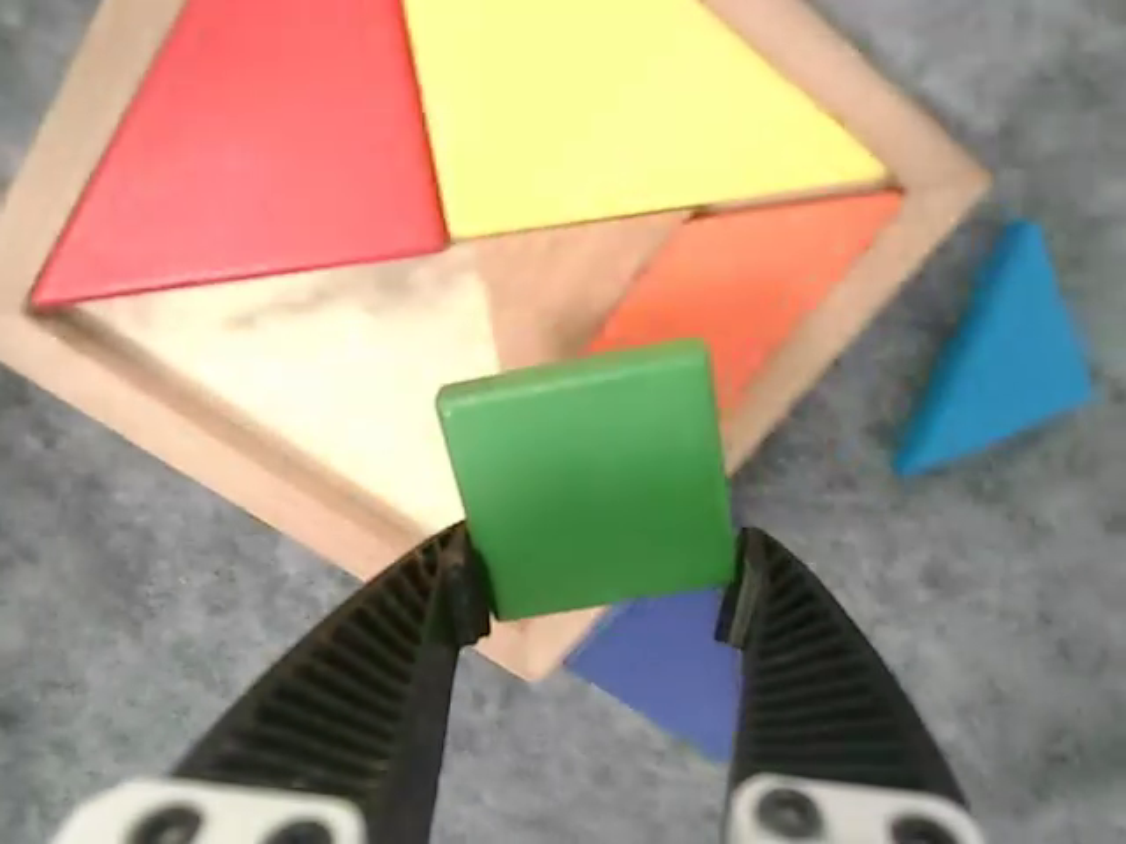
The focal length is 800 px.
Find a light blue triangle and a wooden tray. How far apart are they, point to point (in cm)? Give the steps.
Light blue triangle: at (1003, 352), depth ≈ 13.6 cm
Wooden tray: at (949, 181), depth ≈ 12.6 cm
Difference in the image plane ≈ 3.0 cm
Depth difference = 13.6 - 12.6 = 1.0 cm
Straight-line distance = √(difference in the image plane² + depth difference²) = √(3.0² + 1.0²) = 3.2 cm
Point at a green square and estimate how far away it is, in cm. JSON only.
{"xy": [584, 472], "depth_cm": 11.3}
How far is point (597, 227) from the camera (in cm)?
12.8
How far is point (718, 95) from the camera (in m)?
0.12
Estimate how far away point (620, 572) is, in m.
0.12
